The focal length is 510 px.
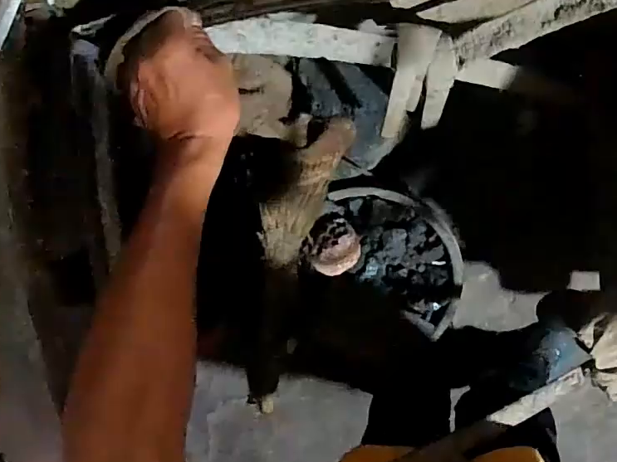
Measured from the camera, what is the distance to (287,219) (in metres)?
0.859

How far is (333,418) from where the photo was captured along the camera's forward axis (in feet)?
3.777

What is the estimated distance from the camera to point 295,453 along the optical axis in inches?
48.14

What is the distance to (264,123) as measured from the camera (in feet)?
2.212

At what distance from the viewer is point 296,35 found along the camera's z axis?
501mm

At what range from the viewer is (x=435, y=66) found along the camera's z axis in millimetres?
561

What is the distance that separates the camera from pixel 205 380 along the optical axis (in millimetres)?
1261

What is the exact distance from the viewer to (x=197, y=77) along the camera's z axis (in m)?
0.361

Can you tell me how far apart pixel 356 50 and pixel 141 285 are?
0.348 meters

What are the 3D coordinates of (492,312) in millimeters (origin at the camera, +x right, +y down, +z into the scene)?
(413, 182, 1086)

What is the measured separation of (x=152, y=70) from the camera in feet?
1.207

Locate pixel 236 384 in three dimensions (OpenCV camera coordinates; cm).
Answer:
(-19.0, 37.8, 123.5)

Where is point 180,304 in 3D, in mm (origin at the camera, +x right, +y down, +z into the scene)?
(-88, 47, 336)
